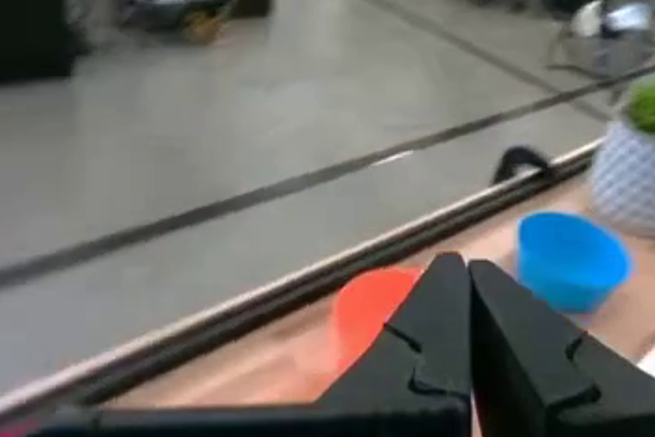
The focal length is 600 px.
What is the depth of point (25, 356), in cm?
140.6
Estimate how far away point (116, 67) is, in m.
2.637
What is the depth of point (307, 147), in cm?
230.1
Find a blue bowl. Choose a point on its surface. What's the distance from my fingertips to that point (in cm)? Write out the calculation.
Where the fingertips would meet: pixel (474, 284), depth ≈ 11.0 cm
Blue bowl: pixel (572, 257), depth ≈ 57.2 cm
Ahead = object depth - fingertip depth = 57.2 - 11.0 = 46.2 cm
Right of the fingertips ≈ 13.6 cm
Down from the fingertips ≈ 5.6 cm
Total distance = sqrt(ahead^2 + right^2 + down^2) = sqrt(46.2^2 + 13.6^2 + 5.6^2) = 48.5 cm
